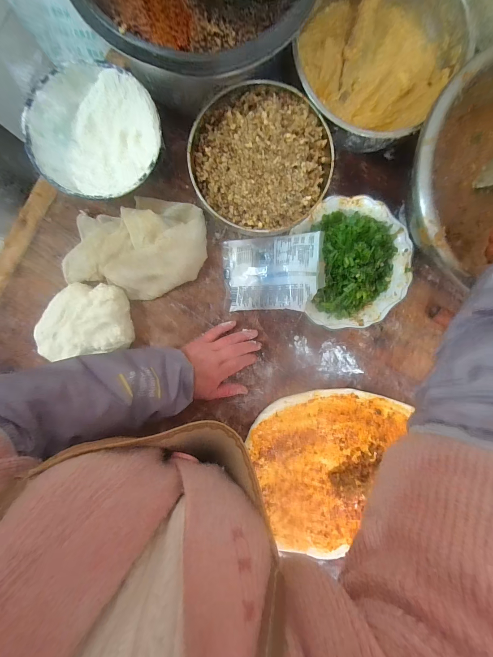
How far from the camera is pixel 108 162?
15.34 inches

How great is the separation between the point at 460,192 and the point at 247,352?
0.391 metres

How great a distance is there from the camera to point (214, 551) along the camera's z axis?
16.7 centimetres

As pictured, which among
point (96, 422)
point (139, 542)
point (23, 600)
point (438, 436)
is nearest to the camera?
point (23, 600)

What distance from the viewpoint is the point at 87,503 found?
0.520 ft

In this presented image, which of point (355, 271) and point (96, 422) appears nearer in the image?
point (96, 422)

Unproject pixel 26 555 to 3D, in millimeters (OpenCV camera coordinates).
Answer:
(-99, 103, 123)

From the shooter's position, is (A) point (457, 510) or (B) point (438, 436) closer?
(A) point (457, 510)

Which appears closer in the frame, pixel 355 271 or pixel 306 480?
pixel 355 271

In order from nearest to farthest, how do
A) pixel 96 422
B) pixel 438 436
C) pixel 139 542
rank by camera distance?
pixel 139 542
pixel 438 436
pixel 96 422

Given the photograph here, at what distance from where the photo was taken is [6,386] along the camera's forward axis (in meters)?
0.234

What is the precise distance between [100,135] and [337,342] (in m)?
0.471

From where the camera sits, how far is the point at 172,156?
42.1 centimetres

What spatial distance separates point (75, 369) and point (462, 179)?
57.1 centimetres

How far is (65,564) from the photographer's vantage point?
0.432ft

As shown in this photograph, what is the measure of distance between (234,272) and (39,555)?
37.4cm

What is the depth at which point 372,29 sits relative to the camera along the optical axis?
0.359 metres

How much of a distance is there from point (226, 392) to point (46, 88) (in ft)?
1.510

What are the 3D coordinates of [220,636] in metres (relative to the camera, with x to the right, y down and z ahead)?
(-0.012, 0.146, 0.129)

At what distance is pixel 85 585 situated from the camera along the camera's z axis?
13.3 centimetres

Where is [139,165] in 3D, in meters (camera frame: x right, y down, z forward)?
(-0.146, -0.222, 0.373)

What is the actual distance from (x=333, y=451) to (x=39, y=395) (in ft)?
1.403

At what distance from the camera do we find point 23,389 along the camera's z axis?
0.241 m
